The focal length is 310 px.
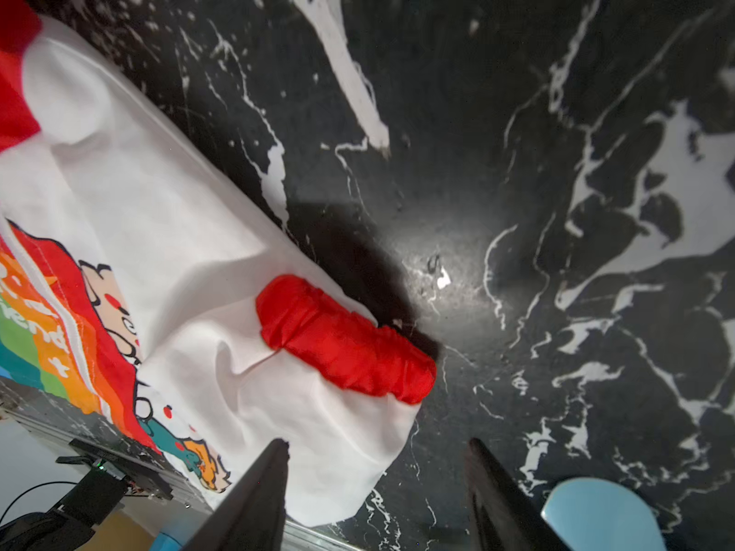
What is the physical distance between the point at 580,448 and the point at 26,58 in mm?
249

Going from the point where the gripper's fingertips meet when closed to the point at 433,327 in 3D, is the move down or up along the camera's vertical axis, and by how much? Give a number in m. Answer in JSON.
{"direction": "up", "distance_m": 0.031}

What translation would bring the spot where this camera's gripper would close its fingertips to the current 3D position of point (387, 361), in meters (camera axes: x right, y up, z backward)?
(0.004, 0.020, -0.026)

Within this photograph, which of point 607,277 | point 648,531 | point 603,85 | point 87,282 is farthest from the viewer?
point 87,282

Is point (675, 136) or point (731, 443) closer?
point (675, 136)

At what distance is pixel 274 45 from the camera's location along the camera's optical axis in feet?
0.305

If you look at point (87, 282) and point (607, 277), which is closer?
point (607, 277)

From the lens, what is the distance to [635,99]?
0.071 meters

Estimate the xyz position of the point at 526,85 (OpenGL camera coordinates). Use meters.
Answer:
(0.040, 0.044, -0.076)

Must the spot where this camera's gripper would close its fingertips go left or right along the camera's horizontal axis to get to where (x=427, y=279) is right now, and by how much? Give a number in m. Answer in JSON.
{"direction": "right", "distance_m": 0.019}

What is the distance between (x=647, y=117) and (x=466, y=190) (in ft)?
0.144

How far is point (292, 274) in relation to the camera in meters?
0.122

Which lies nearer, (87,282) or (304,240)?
(304,240)

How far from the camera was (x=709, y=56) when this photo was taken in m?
0.063

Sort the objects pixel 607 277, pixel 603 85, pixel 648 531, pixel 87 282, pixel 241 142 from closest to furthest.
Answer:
pixel 603 85 → pixel 607 277 → pixel 241 142 → pixel 648 531 → pixel 87 282

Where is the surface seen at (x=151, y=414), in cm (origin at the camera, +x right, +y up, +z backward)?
(-18.1, -10.9, -26.3)

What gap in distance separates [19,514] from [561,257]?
102.6 centimetres

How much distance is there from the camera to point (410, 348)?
12.9cm

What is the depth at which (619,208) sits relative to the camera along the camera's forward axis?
0.083 metres

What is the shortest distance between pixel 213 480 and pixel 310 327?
259mm

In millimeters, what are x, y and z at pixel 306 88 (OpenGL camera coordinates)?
(-19, 53, -96)

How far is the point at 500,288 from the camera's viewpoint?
10.8cm

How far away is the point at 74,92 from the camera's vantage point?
107 mm

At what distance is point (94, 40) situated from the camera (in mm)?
113

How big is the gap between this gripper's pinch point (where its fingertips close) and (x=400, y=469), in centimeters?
12.7

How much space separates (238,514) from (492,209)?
98 millimetres

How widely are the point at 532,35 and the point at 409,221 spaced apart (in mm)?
55
